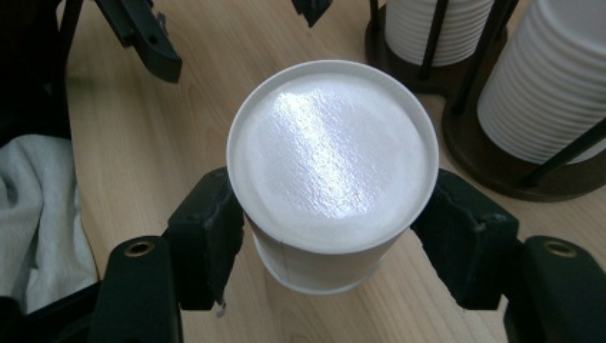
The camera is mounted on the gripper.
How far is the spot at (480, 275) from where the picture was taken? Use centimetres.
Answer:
The spot at (480, 275) sits about 7.3 centimetres away.
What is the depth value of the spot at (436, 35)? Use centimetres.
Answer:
19.5 centimetres from the camera.
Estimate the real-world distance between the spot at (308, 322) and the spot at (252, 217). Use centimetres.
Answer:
Best guess: 13.6 centimetres.
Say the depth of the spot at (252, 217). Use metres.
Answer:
About 0.078 metres.
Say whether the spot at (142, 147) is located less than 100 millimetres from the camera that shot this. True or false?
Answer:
false
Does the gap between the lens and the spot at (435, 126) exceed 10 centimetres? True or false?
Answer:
true
